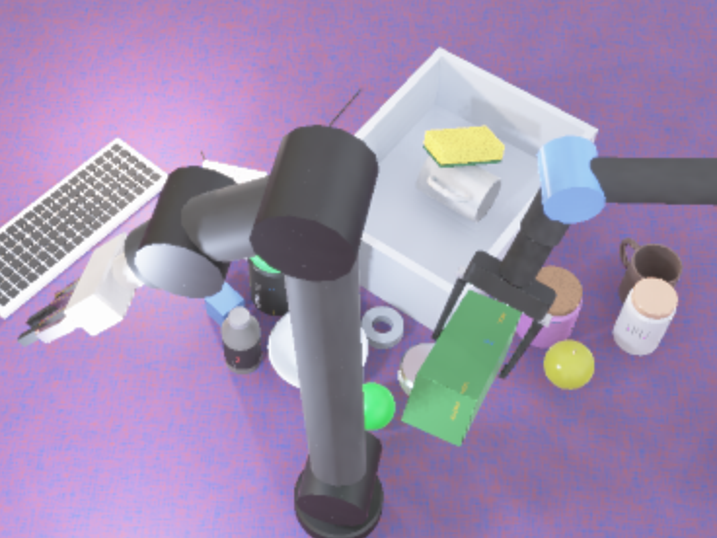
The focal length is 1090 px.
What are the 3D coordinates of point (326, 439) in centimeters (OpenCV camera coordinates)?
(-3.8, 19.7, 125.7)

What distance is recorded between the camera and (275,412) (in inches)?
62.11

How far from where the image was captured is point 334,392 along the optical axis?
1.16 meters

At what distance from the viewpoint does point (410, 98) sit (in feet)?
5.91

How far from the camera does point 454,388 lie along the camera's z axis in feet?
3.88

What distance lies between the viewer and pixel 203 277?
1.08 meters

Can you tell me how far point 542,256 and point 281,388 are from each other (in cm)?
56.7

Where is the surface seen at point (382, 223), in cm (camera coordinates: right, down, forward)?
(3.9, -7.4, 177.0)

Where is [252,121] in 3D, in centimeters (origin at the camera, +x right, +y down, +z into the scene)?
(-18.5, -25.5, 188.6)

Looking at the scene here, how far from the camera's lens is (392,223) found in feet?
5.81

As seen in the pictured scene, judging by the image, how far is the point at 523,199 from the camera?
180.7cm

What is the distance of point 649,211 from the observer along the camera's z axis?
5.928 feet

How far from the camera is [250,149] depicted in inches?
72.89
